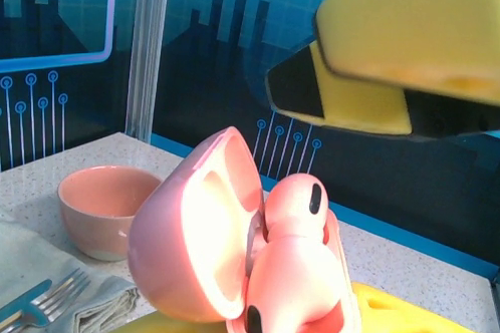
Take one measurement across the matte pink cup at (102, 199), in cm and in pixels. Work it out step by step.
Physical span ≈ 11.0 cm
Edge pixels: (79, 249), (118, 165)
Span in the image = √((118 − 79)² + (249 − 165)²) = 93 px
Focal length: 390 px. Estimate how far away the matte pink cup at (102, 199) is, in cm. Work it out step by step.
Distance from the camera = focal length × physical span / span in the image = 390 × 11.0 / 93 = 46.1 cm
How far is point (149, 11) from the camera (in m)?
0.698
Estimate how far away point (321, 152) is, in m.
0.702
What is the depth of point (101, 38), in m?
0.650
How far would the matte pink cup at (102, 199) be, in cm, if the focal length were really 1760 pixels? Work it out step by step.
Distance from the camera = focal length × physical span / span in the image = 1760 × 11.0 / 93 = 208.2 cm
